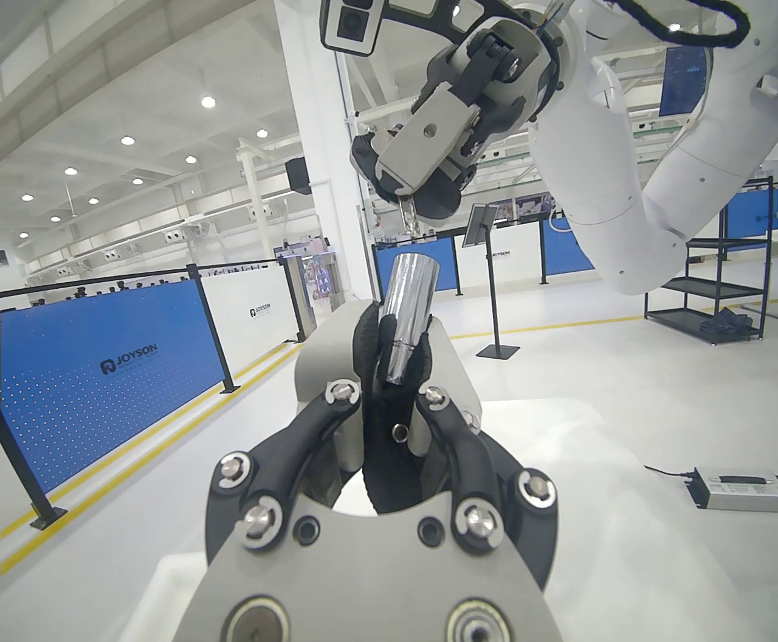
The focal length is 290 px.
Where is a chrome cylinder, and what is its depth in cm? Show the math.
Pixel: (414, 273)
Endpoints: (389, 382), (419, 254)
Apparent size = √((419 − 389)² + (382 − 254)²) = 131 px
True size ≈ 5.1 cm
Depth = focal length × true size / apparent size = 290 × 5.1 / 131 = 11.3 cm
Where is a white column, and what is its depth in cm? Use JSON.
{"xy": [312, 65], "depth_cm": 383.9}
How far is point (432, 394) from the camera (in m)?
0.09
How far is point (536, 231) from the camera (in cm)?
473.7
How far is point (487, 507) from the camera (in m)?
0.06
